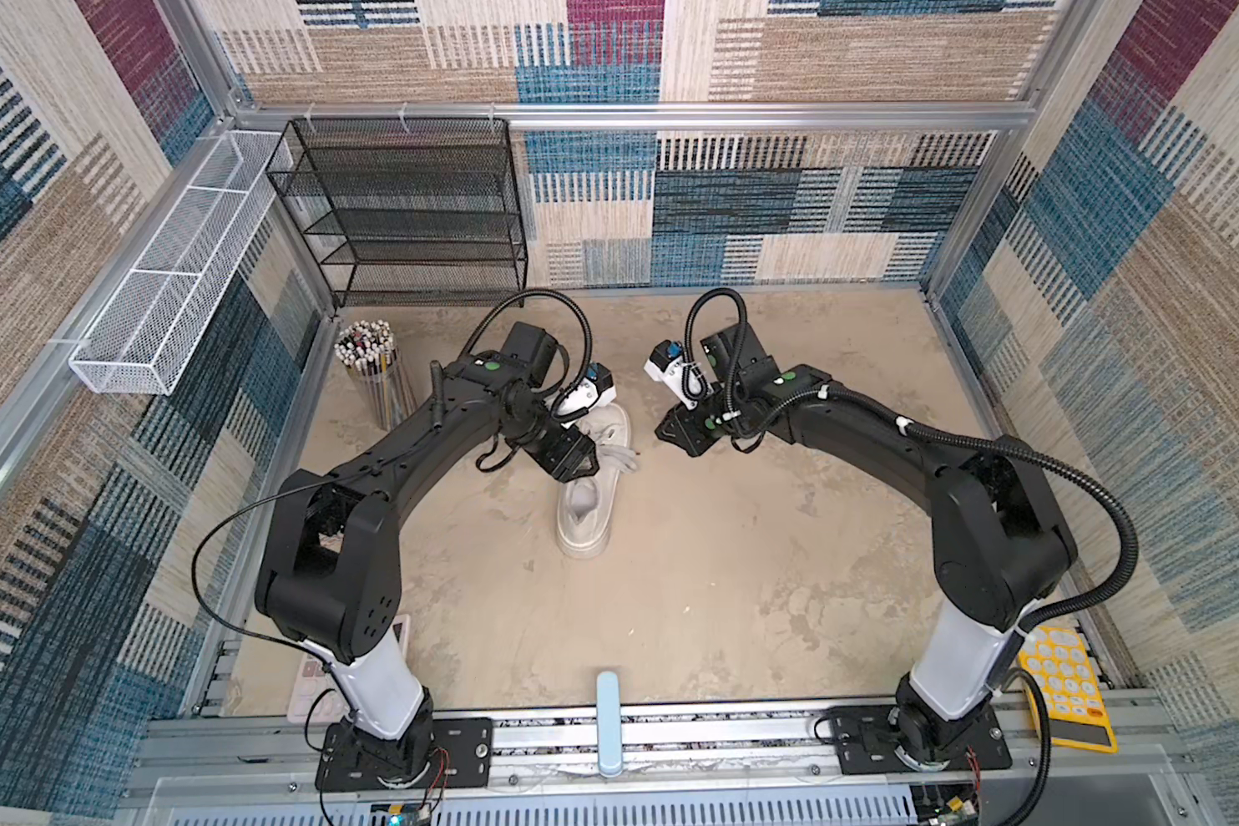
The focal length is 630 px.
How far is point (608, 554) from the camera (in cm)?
90.5
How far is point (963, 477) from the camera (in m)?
0.491
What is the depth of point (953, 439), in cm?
53.7
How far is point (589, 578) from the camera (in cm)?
88.6
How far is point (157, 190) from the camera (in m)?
0.808
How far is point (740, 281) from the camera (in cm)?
126.3
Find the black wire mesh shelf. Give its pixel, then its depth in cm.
(387, 206), 110.5 cm
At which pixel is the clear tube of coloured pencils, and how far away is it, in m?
(368, 350), 0.905 m
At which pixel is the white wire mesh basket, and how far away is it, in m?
(152, 324), 0.729 m
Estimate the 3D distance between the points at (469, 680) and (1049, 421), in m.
0.914
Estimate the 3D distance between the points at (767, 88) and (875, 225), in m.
0.365
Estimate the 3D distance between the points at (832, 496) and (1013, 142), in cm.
62.3
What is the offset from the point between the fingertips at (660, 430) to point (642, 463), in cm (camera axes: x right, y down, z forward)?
-2.2, 6.1, 7.7
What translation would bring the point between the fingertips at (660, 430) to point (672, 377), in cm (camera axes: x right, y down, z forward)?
0.9, -7.8, -7.4
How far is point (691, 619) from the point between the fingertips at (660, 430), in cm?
25.6
